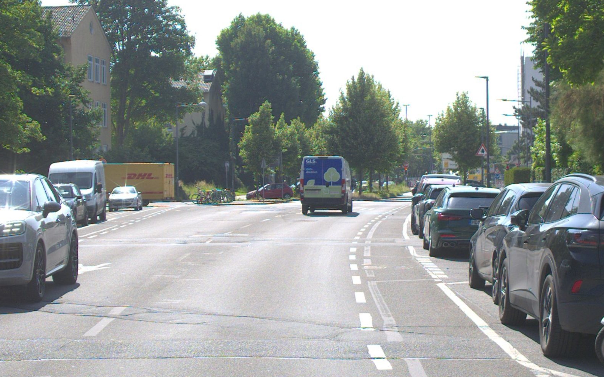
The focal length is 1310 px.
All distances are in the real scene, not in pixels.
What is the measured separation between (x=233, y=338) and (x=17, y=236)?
4920 millimetres

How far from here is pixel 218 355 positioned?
37.6 feet

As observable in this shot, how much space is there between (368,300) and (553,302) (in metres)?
5.33

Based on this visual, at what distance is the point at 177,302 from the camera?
54.5 ft

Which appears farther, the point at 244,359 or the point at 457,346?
the point at 457,346

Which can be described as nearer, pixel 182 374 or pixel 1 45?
pixel 182 374

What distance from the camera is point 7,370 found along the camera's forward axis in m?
10.6

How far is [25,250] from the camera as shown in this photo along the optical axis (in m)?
16.8

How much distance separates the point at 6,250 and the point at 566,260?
8203mm

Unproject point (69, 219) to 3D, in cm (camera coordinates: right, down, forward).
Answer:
(-328, 44, 1841)

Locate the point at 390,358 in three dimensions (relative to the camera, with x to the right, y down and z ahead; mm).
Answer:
(764, 1473, 11339)

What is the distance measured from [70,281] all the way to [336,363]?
9.71 metres

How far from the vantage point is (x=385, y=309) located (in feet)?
51.6

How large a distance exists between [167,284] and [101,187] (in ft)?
105

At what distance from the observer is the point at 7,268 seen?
16704 millimetres

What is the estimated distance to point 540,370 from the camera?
35.0ft

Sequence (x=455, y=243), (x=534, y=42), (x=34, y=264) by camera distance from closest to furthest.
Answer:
(x=34, y=264), (x=455, y=243), (x=534, y=42)

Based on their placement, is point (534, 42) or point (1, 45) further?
point (1, 45)

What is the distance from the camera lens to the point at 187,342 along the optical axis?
1243cm

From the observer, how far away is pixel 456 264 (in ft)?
78.7

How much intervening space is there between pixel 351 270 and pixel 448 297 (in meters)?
4.80

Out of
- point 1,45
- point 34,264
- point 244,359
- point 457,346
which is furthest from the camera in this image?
point 1,45

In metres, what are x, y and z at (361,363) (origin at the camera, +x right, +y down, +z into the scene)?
(0.50, 1.47, 11.01)
